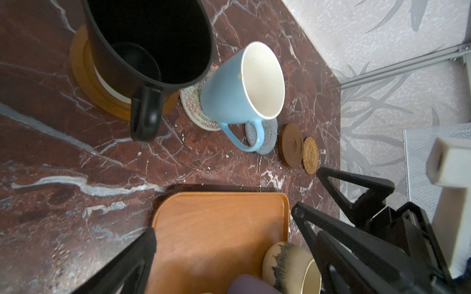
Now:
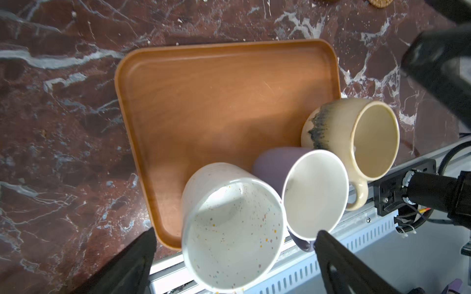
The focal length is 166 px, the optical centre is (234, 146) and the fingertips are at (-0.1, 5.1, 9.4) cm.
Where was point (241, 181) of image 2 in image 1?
out of view
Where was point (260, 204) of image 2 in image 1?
out of view
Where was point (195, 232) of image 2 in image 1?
out of view
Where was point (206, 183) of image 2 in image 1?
out of view
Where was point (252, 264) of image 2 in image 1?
out of view
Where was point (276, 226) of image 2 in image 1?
out of view
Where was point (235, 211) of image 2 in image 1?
out of view
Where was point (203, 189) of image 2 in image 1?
out of view
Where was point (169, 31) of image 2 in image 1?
[200, 174]
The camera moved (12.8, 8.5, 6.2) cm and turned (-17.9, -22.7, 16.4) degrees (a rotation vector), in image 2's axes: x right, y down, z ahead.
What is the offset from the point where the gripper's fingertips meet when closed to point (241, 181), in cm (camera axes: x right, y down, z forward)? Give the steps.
Match in image 1: out of view, so can't triangulate
Estimated depth ≈ 12.9 cm
Right of the camera ≈ 0.5 cm
Down from the camera ≈ 2.5 cm
From the fingertips = (right, down, depth) - fingertips = (0.5, 2.5, 12.9) - (-0.1, 5.1, 9.4) = (0.6, -2.6, 3.5) cm
Between the fingers? no
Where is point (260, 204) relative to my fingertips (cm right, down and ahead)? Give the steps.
Match in image 1: out of view, so can't triangulate
Estimated depth ≈ 18.2 cm
Right of the camera ≈ 2.8 cm
Down from the camera ≈ 5.9 cm
From the fingertips = (right, down, depth) - fingertips = (2.8, 5.9, 18.2) - (-0.1, 5.1, 9.4) = (2.9, 0.8, 8.8) cm
Between the fingers? no
